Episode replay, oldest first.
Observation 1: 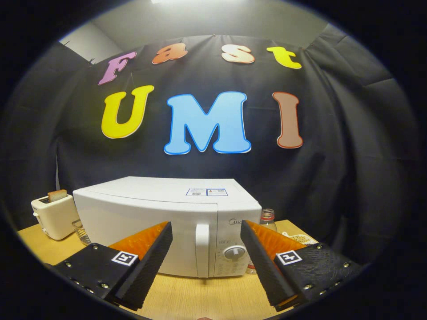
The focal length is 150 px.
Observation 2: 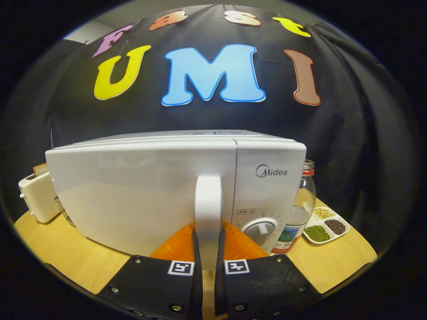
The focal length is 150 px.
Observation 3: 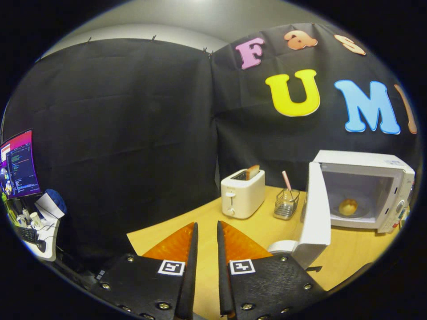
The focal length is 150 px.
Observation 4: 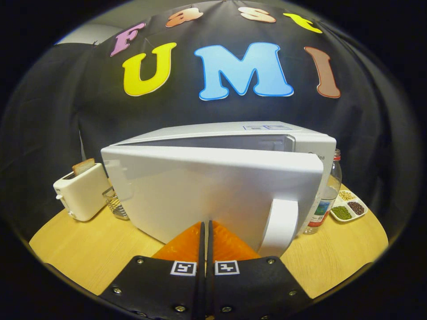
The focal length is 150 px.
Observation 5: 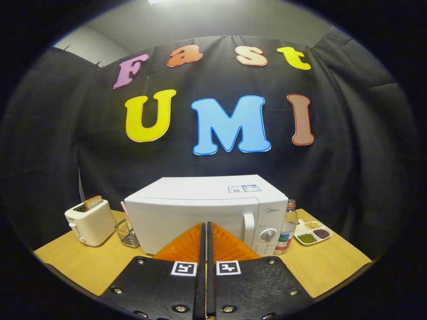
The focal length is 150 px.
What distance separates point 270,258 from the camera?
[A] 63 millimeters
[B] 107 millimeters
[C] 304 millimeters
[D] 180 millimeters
[A]
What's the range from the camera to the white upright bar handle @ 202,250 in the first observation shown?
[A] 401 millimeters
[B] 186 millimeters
[B]
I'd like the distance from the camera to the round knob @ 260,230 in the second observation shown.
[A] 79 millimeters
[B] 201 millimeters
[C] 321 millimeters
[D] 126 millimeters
[D]
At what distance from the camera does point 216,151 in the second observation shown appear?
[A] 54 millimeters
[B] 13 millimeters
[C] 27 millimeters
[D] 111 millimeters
[D]
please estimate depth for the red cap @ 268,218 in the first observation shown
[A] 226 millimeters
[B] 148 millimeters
[A]
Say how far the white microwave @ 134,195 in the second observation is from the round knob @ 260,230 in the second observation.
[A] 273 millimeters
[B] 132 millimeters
[B]
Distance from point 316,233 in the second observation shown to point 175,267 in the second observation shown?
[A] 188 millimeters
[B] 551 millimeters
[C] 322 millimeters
[C]
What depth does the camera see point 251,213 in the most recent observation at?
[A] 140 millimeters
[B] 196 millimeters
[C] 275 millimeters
[C]
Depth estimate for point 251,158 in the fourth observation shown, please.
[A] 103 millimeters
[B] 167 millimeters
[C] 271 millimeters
[A]
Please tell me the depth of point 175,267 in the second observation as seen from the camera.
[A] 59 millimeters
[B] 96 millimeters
[A]
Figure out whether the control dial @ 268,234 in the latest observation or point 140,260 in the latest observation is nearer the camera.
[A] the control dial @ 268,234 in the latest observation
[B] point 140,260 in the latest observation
[B]
